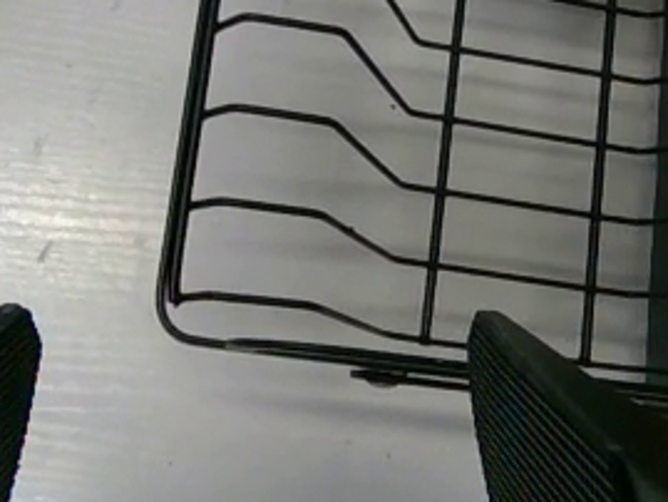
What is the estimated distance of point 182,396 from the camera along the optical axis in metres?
0.350

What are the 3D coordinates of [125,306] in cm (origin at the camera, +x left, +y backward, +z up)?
(7.6, -35.0, -2.0)

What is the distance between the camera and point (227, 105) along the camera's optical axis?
363mm

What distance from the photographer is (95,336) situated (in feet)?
1.139

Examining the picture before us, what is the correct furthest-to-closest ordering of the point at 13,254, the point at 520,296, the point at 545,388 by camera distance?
the point at 520,296 → the point at 13,254 → the point at 545,388

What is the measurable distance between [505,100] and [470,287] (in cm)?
7.4

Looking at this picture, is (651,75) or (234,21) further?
(651,75)

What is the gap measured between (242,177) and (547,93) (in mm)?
124

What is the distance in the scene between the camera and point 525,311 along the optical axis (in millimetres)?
373

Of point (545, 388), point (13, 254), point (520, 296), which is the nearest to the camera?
point (545, 388)

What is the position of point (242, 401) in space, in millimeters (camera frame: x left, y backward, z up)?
(33, -353, -54)

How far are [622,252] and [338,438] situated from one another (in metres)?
0.130

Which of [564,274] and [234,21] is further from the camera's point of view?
[564,274]

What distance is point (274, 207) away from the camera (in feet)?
1.186

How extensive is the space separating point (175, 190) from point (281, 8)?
16.3 centimetres

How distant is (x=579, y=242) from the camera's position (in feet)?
1.242

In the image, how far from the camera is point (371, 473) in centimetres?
35.8

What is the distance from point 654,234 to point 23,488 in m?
0.243

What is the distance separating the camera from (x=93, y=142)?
0.354 m

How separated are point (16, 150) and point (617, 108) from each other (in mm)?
230

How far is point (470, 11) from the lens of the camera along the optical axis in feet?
1.250

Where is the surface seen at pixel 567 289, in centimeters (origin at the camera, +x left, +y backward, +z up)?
(-8.8, -37.5, -1.4)
